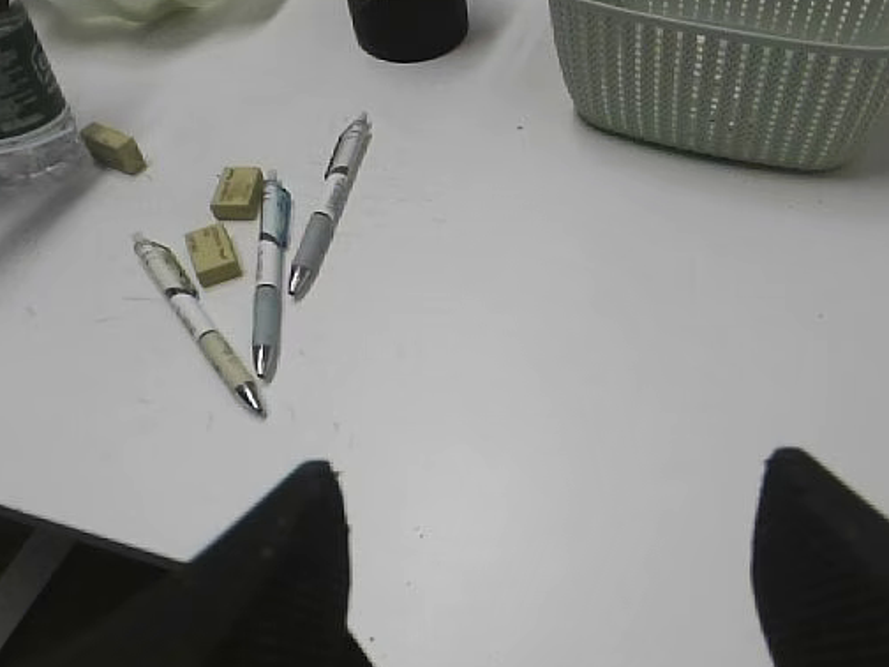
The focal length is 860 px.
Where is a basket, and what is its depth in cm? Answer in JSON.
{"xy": [732, 52], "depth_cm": 43.6}
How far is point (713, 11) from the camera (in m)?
0.576
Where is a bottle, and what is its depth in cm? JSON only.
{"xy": [36, 129], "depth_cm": 50.1}
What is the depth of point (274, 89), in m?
0.554
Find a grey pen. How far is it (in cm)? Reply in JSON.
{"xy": [353, 143], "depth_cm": 51.1}
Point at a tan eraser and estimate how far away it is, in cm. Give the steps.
Position in the image: (212, 253)
Opposite edges: (192, 262), (233, 247)
Apparent size = √((233 − 192)² + (262 − 247)²) = 44 px
Real size ≈ 2.2 cm
Distance from the camera = focal length × real size ÷ apparent size = 860 × 2.2 ÷ 44 = 43.0 cm
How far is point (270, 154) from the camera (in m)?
0.515
